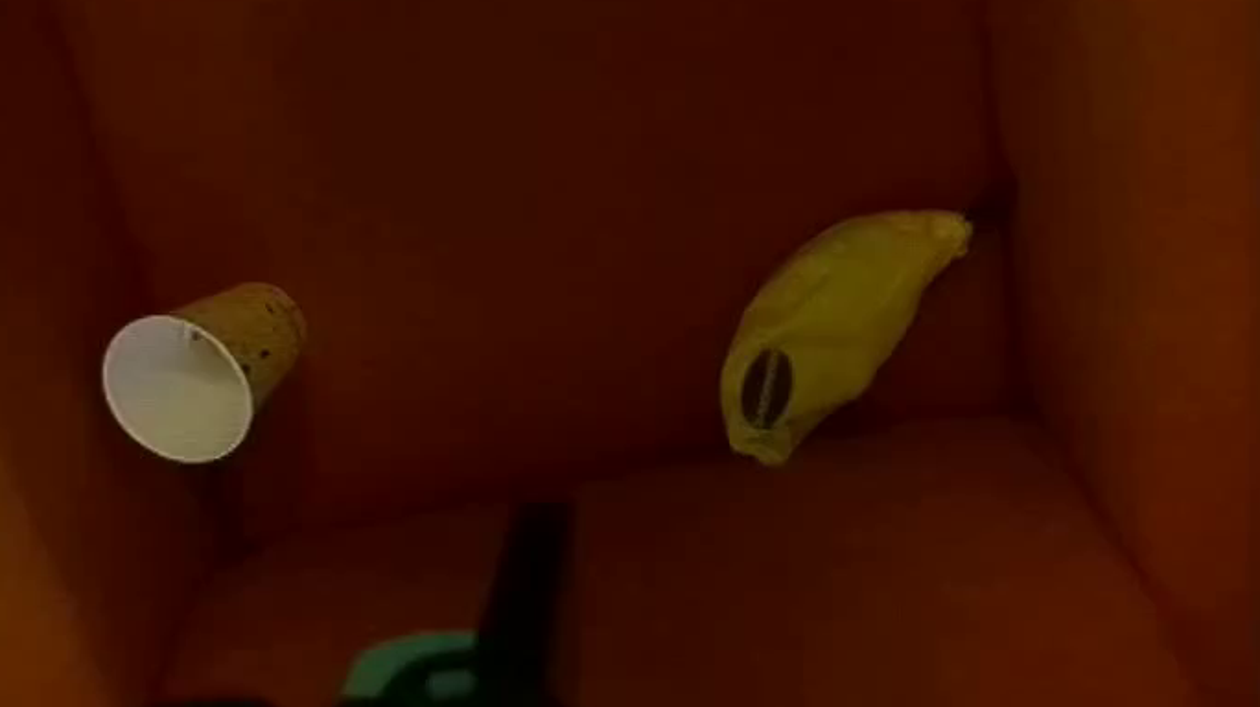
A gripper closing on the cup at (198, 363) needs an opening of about 11 centimetres.
